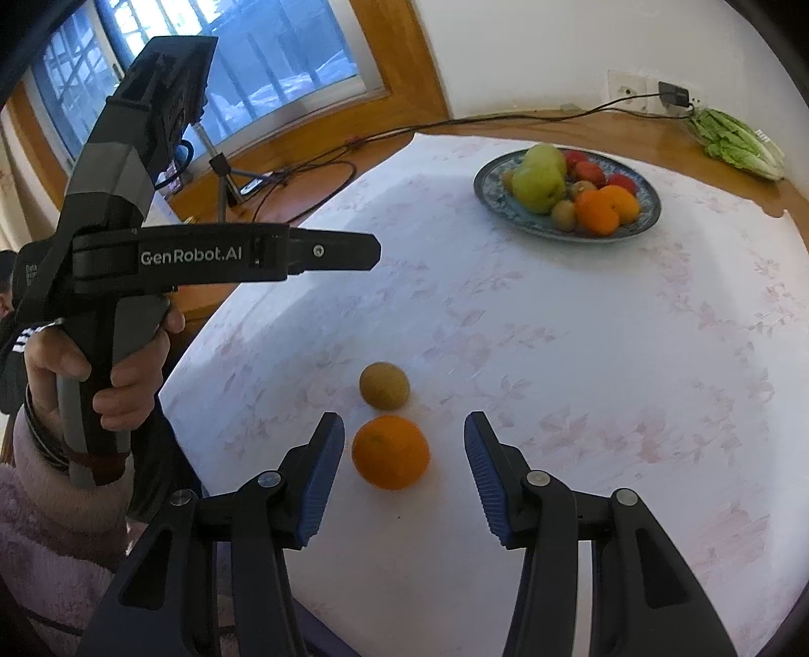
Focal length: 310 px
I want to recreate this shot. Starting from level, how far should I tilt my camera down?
approximately 49°

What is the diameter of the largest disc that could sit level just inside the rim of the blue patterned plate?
approximately 16.3 cm

